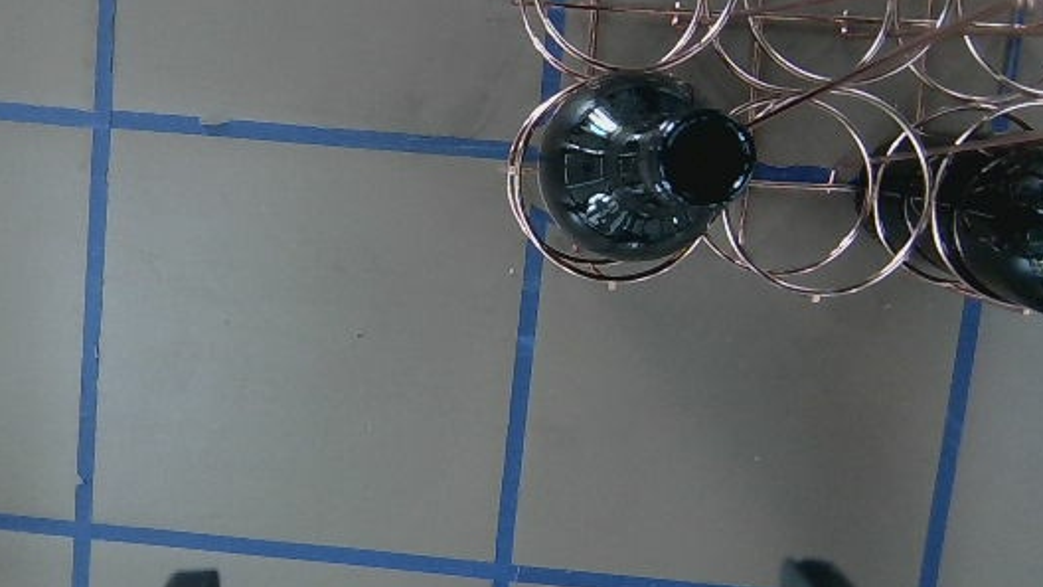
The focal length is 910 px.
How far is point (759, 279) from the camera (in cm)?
49.5
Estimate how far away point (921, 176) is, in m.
0.42
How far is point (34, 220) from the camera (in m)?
0.51
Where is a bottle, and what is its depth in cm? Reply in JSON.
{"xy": [641, 167], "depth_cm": 26.4}
